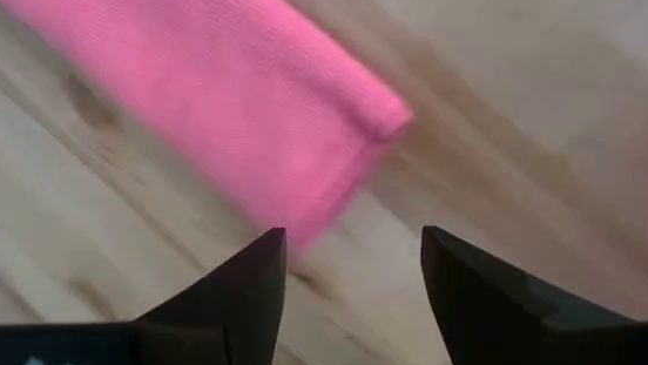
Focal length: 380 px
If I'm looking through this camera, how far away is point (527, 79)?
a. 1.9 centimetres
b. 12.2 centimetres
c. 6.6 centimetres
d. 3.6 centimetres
b.
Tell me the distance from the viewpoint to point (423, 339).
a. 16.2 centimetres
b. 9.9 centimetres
a.
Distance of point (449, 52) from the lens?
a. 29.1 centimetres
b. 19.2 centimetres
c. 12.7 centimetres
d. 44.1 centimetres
c.
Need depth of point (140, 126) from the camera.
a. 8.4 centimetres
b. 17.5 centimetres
b.
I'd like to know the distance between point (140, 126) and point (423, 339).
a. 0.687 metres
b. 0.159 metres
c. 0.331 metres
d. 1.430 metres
b.
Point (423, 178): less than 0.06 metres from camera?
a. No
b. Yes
a.
